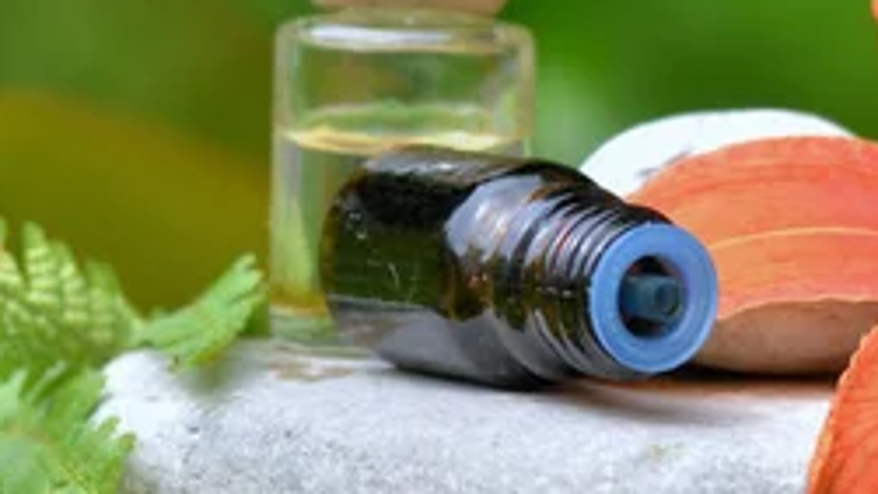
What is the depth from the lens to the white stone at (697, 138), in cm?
57.3
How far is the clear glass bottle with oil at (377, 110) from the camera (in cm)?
57.1
